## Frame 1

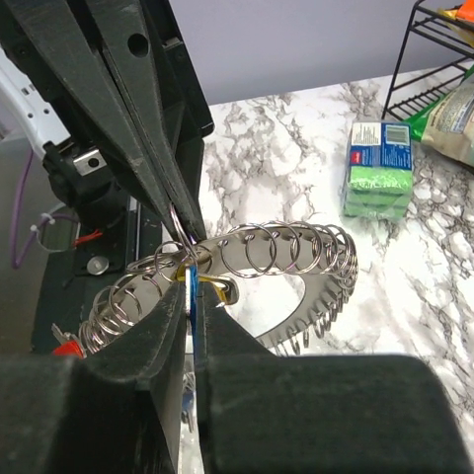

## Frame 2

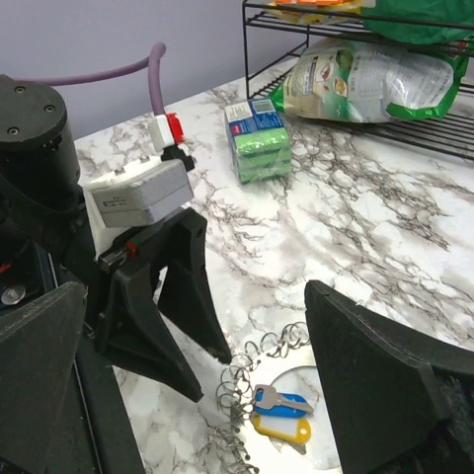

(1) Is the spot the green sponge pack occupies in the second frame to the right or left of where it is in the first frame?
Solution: left
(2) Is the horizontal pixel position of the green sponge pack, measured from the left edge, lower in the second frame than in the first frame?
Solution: yes
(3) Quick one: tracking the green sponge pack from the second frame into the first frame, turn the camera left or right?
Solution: right
